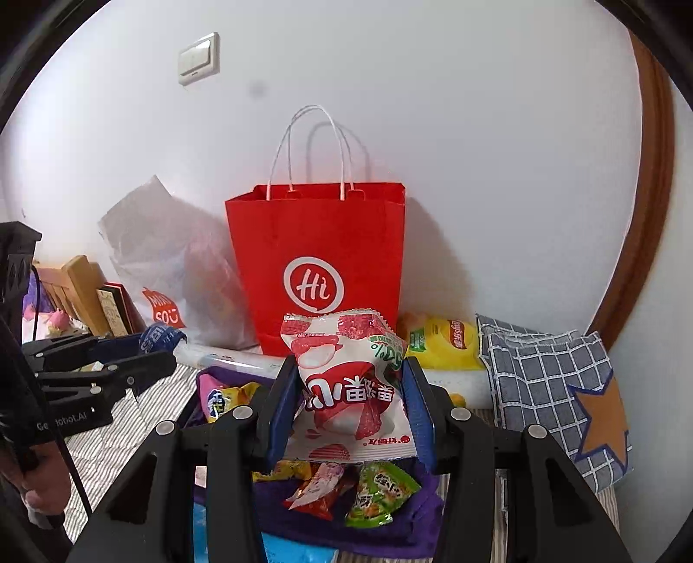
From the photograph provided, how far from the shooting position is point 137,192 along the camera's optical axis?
26.9cm

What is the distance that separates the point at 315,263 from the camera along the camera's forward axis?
0.325 meters

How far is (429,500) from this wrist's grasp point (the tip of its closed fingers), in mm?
207

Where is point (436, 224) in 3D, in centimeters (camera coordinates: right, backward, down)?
(12.6, -37.9, -10.5)

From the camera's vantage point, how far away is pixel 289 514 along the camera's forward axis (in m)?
0.218

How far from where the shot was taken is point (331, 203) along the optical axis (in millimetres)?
277

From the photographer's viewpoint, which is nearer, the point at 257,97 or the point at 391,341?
the point at 391,341

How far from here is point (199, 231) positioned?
0.372 m

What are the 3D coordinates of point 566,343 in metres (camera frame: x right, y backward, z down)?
(0.374, -0.350, 0.085)

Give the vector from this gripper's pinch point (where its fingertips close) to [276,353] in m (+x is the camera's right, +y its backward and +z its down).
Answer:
(-0.128, -0.304, 0.062)

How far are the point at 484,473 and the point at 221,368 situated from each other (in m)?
0.401

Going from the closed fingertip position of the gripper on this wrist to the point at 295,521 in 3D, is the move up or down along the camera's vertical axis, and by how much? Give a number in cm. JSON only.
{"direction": "down", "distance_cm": 21.4}

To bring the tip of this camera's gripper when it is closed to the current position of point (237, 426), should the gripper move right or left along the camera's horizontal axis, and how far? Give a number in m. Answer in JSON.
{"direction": "left", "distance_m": 0.036}

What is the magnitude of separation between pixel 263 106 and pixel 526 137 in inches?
15.06

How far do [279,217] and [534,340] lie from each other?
437 mm

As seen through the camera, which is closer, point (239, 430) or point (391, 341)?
point (239, 430)

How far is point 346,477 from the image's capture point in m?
0.250

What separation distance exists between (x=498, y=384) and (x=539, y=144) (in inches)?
13.54

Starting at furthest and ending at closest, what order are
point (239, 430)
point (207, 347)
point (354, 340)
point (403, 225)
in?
point (207, 347), point (403, 225), point (354, 340), point (239, 430)

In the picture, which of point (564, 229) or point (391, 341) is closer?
point (391, 341)

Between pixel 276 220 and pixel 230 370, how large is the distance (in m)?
0.234

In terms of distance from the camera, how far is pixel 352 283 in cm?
32.8

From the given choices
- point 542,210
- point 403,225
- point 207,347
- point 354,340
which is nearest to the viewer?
point 354,340

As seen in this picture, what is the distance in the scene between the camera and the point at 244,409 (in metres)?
0.078

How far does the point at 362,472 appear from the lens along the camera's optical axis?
23.3 cm

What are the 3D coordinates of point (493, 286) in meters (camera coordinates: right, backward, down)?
(0.245, -0.416, -0.015)

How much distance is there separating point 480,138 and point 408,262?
0.746 ft
